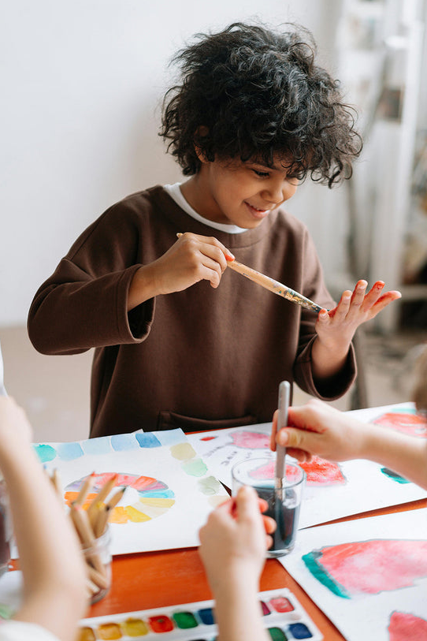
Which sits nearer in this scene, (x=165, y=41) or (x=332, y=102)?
(x=332, y=102)

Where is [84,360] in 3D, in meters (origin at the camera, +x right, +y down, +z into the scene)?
(-0.39, 0.12, 2.08)

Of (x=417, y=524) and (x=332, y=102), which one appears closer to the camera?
(x=417, y=524)

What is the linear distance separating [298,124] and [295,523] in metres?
0.56

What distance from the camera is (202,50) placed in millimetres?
1077

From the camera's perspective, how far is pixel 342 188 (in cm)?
281

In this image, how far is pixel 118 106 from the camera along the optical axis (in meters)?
2.22

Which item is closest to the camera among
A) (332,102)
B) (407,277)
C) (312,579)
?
(312,579)

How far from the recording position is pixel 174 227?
1127 millimetres

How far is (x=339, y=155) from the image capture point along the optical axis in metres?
1.09

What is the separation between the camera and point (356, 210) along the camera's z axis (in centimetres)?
292

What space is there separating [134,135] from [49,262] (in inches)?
20.2

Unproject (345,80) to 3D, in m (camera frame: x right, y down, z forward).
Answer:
(0.52, -0.94, 2.64)

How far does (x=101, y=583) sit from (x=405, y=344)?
255 cm

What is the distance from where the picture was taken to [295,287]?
1187 mm

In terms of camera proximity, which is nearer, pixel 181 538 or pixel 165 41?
pixel 181 538

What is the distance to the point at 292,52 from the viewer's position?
1.03 m

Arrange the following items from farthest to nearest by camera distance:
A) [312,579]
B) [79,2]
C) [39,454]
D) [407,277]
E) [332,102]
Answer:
[407,277] > [79,2] > [332,102] > [39,454] > [312,579]

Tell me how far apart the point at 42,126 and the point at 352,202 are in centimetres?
134

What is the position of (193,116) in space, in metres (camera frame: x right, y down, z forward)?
(-0.03, -0.32, 1.06)

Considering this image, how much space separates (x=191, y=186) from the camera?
1.15 m

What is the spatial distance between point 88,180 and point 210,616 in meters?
1.84

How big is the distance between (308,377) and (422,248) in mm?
1924
